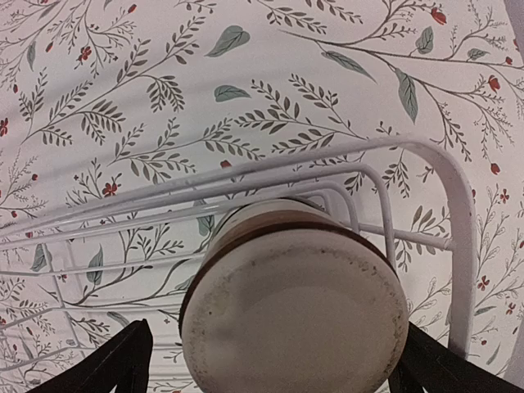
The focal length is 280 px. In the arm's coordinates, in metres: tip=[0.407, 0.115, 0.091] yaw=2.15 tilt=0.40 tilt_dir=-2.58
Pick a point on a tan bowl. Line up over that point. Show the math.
Tan bowl: pixel (293, 306)
Spot straight below the gripper: (266, 337)
Gap right in the image ≈ 0.007 m
Gap up in the image ≈ 0.027 m
Image right, in the arm's axes = (cos(yaw), sin(yaw)) = (cos(2.15), sin(2.15)) = (-0.547, 0.837)
Image up, in the arm's axes = (-sin(yaw), cos(yaw)) = (-0.837, -0.547)
Move = gap right * image right + gap up * image up = 0.007 * (-0.547, 0.837) + 0.027 * (-0.837, -0.547) = (-0.026, -0.009) m
Goal = tip + move = (0.407, 0.115) + (-0.026, -0.009) = (0.381, 0.106) m
Length of the move = sqrt((-0.026)^2 + (-0.009)^2) = 0.028 m
Lined up before moving (within 0.02 m)? 0.028 >= 0.02, so no
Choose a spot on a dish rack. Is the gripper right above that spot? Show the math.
Dish rack: pixel (175, 192)
Spot straight below the gripper: (266, 337)
Gap right in the image ≈ -0.056 m
Gap up in the image ≈ 0.052 m
Image right, in the arm's axes = (cos(yaw), sin(yaw)) = (cos(2.15), sin(2.15)) = (-0.547, 0.837)
Image up, in the arm's axes = (-sin(yaw), cos(yaw)) = (-0.837, -0.547)
Move = gap right * image right + gap up * image up = -0.056 * (-0.547, 0.837) + 0.052 * (-0.837, -0.547) = (-0.013, -0.075) m
Goal = tip + move = (0.407, 0.115) + (-0.013, -0.075) = (0.394, 0.040) m
Length of the move = sqrt((-0.013)^2 + (-0.075)^2) = 0.076 m
Lined up (within 0.02 m)? 0.076 >= 0.02, so no
